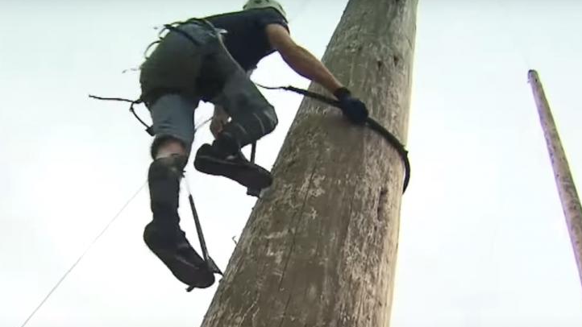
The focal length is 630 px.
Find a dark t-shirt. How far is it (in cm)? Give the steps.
Position in the image: (247, 34)
Edge pixels: (206, 20), (287, 28)
Size in pixels = sqrt((287 - 206)**2 + (28 - 20)**2) = 81 px
True size ~ 41.8 cm
Distance from the camera = focal length * true size / size in pixels = 630 * 41.8 / 81 = 325.1 cm
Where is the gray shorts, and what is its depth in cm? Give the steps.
Position in the image: (198, 83)
Edge pixels: (145, 60), (276, 124)
Size in pixels = sqrt((276 - 145)**2 + (124 - 60)**2) = 146 px
True size ~ 71.6 cm
Distance from the camera = focal length * true size / size in pixels = 630 * 71.6 / 146 = 309.0 cm
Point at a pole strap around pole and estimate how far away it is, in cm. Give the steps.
Position in the image: (368, 124)
Edge pixels: (256, 83), (409, 159)
Size in pixels = sqrt((409 - 256)**2 + (159 - 83)**2) = 171 px
True size ~ 72.6 cm
Distance from the camera = focal length * true size / size in pixels = 630 * 72.6 / 171 = 267.5 cm
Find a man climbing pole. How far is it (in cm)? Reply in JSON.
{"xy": [235, 113], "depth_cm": 297.0}
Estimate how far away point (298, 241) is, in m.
2.078
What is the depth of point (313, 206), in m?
2.210
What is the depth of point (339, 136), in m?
2.570
